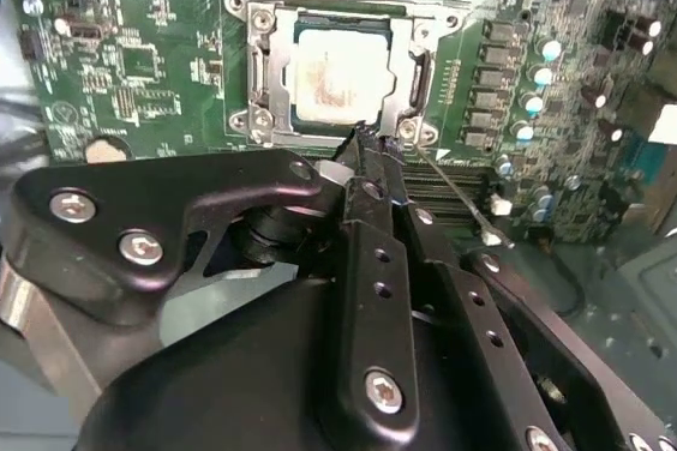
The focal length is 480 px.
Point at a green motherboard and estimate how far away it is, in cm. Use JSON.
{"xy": [487, 30], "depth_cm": 20.6}
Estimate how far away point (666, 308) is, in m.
0.196
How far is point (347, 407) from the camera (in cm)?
5.8
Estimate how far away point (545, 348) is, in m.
0.098
